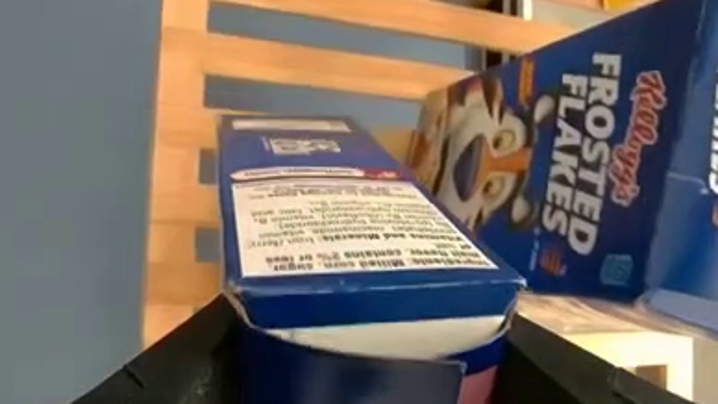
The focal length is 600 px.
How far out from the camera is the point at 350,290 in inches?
3.08

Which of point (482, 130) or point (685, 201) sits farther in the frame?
point (482, 130)

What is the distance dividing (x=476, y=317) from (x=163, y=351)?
4.2cm

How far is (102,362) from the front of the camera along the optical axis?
13.56 inches

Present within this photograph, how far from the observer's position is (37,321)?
1.086 ft

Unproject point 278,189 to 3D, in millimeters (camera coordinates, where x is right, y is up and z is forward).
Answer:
(-15, 2, 110)

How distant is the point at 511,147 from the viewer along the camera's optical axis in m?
0.178

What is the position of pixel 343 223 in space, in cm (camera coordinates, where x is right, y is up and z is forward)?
(-0.3, -0.3, 9.7)

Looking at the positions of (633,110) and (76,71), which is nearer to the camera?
(633,110)

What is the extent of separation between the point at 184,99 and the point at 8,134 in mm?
189

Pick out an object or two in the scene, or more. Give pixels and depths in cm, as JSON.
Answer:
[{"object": "blue box", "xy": [358, 328], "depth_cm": 8.1}]

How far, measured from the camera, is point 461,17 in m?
0.256

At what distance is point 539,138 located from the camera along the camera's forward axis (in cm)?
16.8

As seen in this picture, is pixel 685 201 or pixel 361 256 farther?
pixel 685 201

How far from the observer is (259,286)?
7.8cm

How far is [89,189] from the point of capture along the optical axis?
1.151 feet

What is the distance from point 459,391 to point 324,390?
1.9 centimetres

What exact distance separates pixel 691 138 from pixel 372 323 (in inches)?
3.40
